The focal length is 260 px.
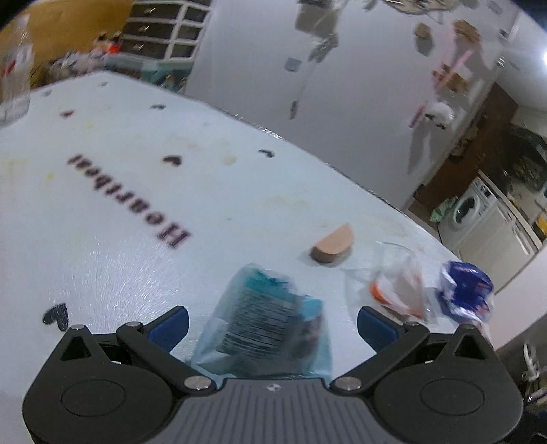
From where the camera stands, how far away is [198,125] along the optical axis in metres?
0.41

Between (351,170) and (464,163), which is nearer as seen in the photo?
(351,170)

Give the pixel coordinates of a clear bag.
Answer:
[397, 283]

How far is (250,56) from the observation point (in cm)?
82.8

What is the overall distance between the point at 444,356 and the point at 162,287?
196mm

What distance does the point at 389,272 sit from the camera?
0.32 meters

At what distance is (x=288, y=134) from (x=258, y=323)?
0.98 meters

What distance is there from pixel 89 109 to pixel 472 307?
2.532ft

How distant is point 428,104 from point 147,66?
1066 millimetres

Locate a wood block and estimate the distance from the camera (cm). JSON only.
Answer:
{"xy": [333, 245], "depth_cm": 29.0}

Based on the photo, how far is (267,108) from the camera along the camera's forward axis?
3.094 feet

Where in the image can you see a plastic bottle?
(15, 68)

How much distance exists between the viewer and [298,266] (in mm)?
267

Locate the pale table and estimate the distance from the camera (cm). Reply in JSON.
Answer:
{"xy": [137, 212], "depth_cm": 23.5}

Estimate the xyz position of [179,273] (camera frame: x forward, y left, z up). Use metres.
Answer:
(0.209, 0.080, -0.021)

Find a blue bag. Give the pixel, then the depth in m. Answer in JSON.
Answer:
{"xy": [466, 287], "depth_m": 0.314}

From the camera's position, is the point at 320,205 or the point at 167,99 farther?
the point at 167,99

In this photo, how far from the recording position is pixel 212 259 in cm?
23.3

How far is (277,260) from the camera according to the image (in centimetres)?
26.3

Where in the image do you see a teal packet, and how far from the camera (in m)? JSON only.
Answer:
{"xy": [263, 324], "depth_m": 0.150}

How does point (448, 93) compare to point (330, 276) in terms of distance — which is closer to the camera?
point (330, 276)

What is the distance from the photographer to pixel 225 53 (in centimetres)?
84.9

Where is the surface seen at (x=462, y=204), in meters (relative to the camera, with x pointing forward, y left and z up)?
(2.163, -2.043, 0.486)
